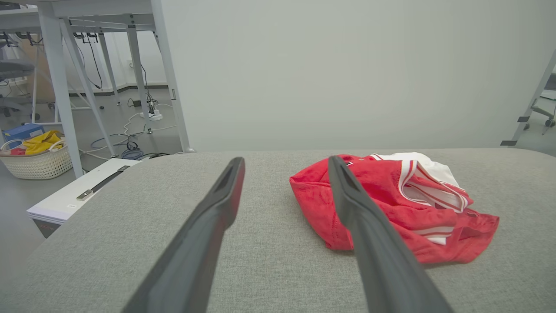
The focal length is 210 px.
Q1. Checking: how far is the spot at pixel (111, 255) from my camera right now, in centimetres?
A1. 25.4 centimetres

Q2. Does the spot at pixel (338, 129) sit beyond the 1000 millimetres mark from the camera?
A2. No

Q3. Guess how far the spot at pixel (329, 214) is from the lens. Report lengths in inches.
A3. 9.9 inches

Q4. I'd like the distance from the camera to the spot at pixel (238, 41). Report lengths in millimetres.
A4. 607 millimetres

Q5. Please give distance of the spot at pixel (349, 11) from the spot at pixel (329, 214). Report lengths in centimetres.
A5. 56.5 centimetres

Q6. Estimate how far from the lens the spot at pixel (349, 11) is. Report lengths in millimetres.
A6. 568 millimetres

